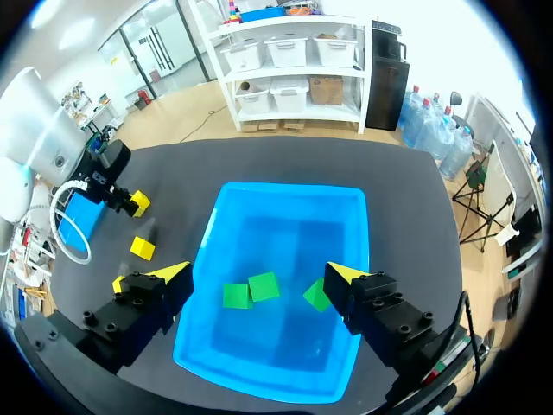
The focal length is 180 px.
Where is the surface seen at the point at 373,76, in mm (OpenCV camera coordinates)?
(785, -910, 917)

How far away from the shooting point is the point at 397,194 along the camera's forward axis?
244 mm

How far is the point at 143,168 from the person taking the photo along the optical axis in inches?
16.97

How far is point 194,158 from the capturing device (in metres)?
0.387

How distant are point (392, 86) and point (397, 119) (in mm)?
331

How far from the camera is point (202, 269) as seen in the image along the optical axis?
7.19 inches

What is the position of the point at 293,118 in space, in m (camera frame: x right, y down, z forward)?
(0.242, -0.722, 1.467)

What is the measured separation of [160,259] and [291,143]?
12.87 inches

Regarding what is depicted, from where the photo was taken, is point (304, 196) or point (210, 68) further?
point (210, 68)

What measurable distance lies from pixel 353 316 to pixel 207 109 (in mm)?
2459

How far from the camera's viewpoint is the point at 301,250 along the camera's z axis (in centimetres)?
23.0

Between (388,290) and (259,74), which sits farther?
(259,74)

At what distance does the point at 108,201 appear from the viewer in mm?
239

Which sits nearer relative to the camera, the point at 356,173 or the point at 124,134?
the point at 356,173

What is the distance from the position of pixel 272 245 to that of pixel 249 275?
52 mm

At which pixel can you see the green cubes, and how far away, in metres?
(263, 286), 0.185 metres

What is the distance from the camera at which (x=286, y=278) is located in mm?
215

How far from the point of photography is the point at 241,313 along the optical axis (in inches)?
7.91
